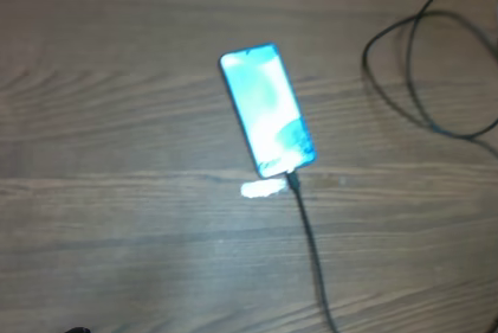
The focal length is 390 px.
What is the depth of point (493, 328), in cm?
51.8
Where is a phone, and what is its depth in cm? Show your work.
Location: (259, 84)
Endpoints: (246, 48), (290, 171)
Span in pixels = sqrt((290 - 246)^2 + (171 - 48)^2) = 131 px
True span: about 16.0 cm
Depth = focal length * true span / span in pixels = 390 * 16.0 / 131 = 47.6 cm
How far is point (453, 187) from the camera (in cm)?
52.9
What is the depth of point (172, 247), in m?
0.428
